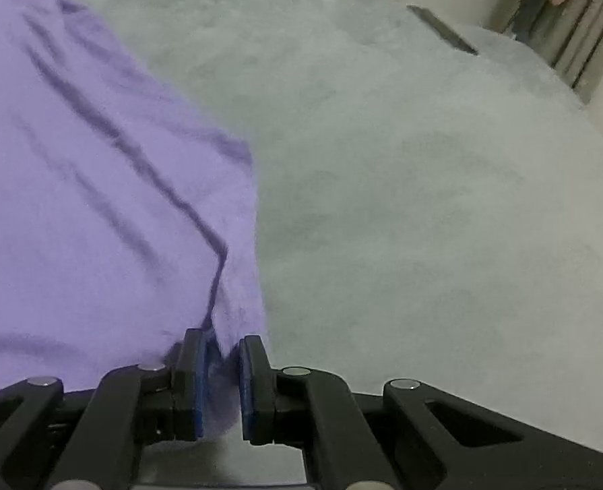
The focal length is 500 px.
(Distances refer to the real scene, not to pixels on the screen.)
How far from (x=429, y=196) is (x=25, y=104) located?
10.46 inches

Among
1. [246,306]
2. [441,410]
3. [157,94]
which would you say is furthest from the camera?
[157,94]

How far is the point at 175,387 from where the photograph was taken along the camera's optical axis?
106mm

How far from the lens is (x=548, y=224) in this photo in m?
0.42

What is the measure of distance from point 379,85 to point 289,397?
1.397ft

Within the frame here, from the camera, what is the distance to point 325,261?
24.3 centimetres

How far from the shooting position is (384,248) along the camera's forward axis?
0.28 meters

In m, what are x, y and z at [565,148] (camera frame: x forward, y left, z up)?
(0.704, -0.424, 0.145)

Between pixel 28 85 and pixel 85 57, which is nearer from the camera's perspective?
pixel 28 85

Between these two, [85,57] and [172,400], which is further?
[85,57]

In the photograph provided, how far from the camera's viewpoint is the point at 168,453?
143 millimetres

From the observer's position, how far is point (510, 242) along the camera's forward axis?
358 millimetres

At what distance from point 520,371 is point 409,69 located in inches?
17.13

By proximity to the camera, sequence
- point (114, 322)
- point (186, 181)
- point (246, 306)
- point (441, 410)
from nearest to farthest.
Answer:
point (441, 410) < point (114, 322) < point (246, 306) < point (186, 181)

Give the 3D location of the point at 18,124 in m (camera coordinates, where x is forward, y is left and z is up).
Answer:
(0.207, 0.134, 0.058)

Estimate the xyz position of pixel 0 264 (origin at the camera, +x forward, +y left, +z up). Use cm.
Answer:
(15.3, 10.5, -0.8)

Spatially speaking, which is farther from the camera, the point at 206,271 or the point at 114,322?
the point at 206,271

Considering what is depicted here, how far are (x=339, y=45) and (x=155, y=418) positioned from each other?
50.3 centimetres

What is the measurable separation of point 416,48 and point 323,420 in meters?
0.71

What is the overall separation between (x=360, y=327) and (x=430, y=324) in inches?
1.80

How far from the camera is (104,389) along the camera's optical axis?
9.1 centimetres

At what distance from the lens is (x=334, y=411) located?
9.1 centimetres

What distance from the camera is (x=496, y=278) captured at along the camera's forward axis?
309 millimetres
